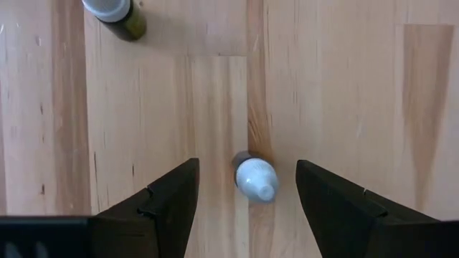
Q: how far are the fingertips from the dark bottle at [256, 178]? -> 1.8 centimetres
